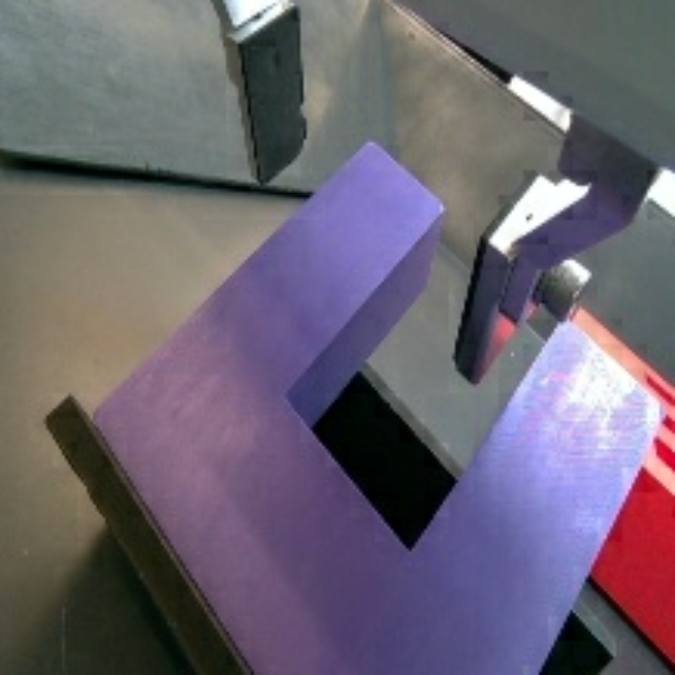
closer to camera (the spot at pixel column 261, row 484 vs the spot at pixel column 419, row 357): the spot at pixel column 261, row 484
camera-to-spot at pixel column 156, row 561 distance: 9.9 centimetres
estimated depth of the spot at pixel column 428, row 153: 56.8 centimetres
